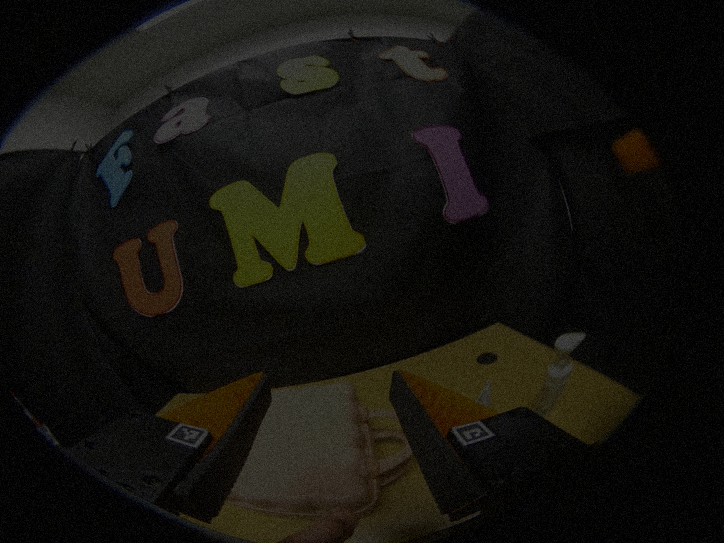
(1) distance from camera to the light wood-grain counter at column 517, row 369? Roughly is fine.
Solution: around 0.39 meters
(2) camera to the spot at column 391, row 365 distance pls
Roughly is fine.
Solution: around 0.56 meters
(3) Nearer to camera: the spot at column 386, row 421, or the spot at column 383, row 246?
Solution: the spot at column 386, row 421
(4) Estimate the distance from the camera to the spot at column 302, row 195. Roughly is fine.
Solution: around 0.53 meters
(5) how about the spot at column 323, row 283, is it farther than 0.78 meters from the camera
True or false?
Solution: false
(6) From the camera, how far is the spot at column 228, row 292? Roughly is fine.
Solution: around 0.53 meters
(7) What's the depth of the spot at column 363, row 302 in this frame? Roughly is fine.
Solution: around 0.56 meters
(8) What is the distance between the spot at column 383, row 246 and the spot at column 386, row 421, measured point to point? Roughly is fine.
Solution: around 0.43 meters
